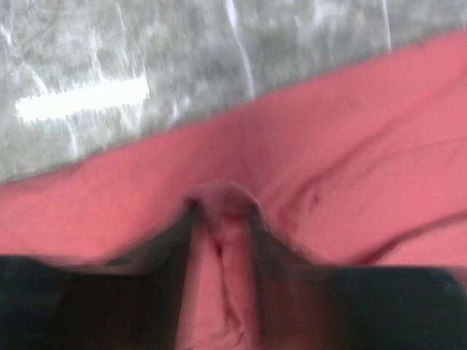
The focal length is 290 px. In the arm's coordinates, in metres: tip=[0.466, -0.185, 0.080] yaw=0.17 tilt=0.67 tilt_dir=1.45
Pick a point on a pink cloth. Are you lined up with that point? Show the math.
Pink cloth: at (222, 219)
Spot straight below the gripper: (207, 184)
Offset right in the picture ≈ 0.011 m
Offset up in the picture ≈ -0.027 m
Picture right, in the arm's axes = (cos(yaw), sin(yaw)) = (cos(0.17), sin(0.17)) = (0.986, 0.169)
Picture up, in the arm's axes = (-sin(yaw), cos(yaw)) = (-0.169, 0.986)
Move = offset right * picture right + offset up * picture up = 0.011 * (0.986, 0.169) + (-0.027) * (-0.169, 0.986) = (0.015, -0.025) m
Goal = tip + move = (0.466, -0.185) + (0.015, -0.025) = (0.481, -0.210) m
Distance to move = sqrt(0.015^2 + (-0.025)^2) = 0.029 m
Lined up (within 0.02 m)? 0.029 >= 0.02, so no
